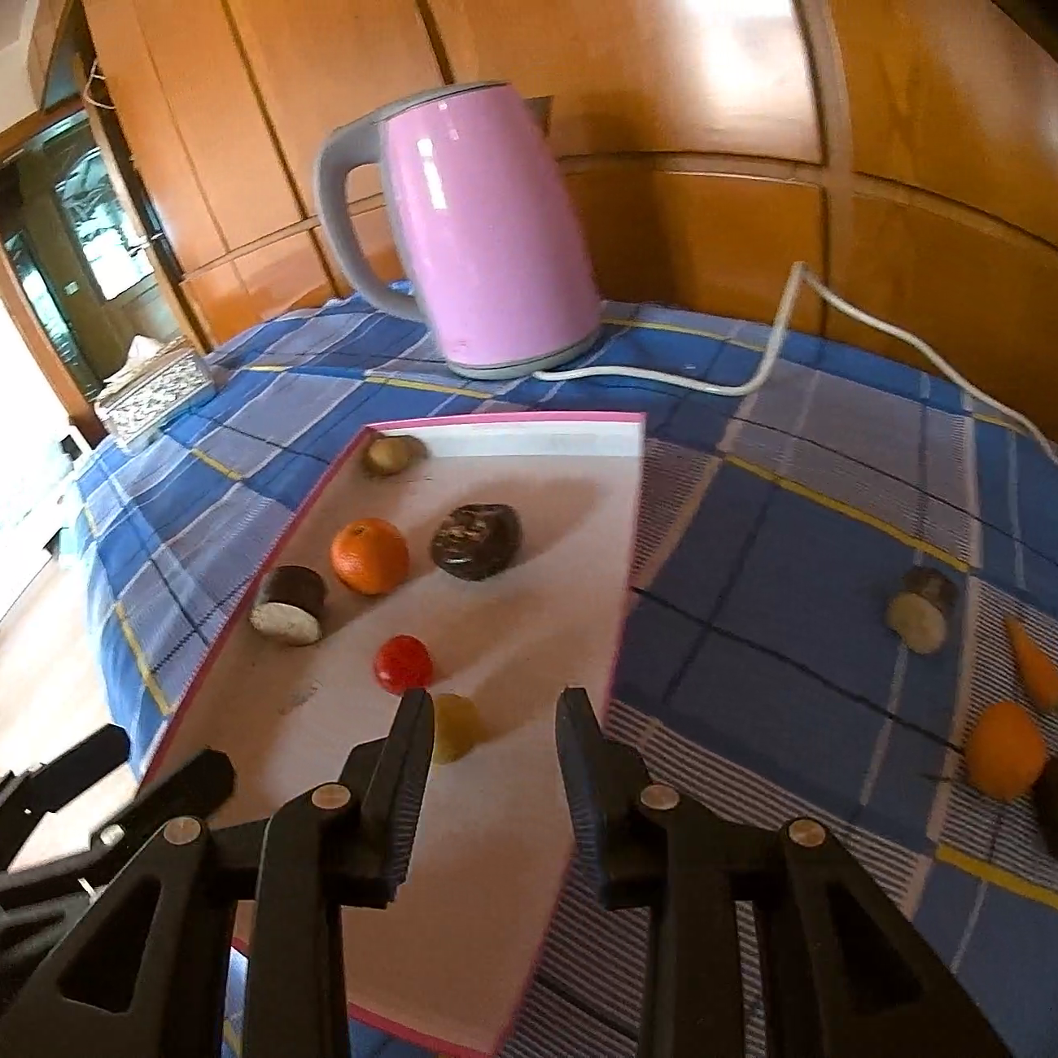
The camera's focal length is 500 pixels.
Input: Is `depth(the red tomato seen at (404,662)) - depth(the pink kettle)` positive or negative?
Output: negative
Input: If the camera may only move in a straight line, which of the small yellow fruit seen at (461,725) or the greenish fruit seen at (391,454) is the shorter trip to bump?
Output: the small yellow fruit
